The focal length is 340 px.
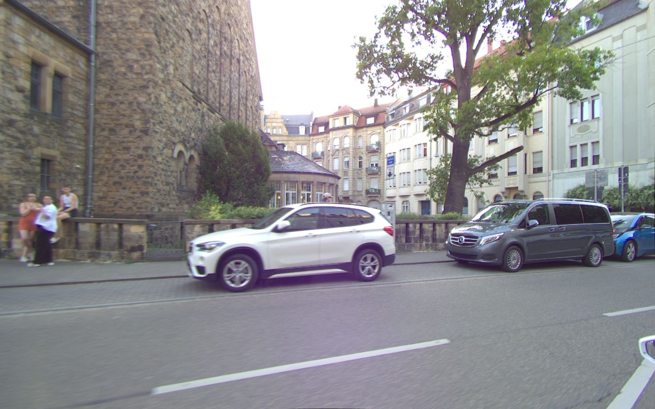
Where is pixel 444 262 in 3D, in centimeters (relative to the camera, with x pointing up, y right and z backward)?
(-152, 328, -961)

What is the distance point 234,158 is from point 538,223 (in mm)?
12885

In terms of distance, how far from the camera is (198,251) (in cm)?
589

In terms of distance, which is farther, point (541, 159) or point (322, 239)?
point (541, 159)

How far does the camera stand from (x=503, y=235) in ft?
27.8

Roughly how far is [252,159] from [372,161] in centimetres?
4275

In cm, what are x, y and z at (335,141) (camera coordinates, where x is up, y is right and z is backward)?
(1131, 95, -6073)

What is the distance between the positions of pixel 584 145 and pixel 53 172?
34.5 meters

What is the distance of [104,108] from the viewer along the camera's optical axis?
12208 millimetres

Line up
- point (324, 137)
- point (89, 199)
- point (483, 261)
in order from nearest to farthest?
point (483, 261) → point (89, 199) → point (324, 137)

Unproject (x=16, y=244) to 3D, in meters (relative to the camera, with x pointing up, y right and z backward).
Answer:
(-0.96, -8.26, -8.86)

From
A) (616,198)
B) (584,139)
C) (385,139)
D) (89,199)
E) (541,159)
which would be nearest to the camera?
(89,199)

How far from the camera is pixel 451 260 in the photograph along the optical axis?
385 inches

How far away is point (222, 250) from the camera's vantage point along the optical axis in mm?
5969

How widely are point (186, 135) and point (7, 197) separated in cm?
698

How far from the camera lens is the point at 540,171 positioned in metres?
31.1

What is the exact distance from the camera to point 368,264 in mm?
7255

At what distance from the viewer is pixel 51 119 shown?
10801 mm

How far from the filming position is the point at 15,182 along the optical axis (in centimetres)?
964

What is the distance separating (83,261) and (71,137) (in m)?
5.55

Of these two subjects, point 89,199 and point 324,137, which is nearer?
point 89,199

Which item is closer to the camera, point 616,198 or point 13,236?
point 13,236

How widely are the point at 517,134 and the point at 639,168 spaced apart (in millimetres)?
10135
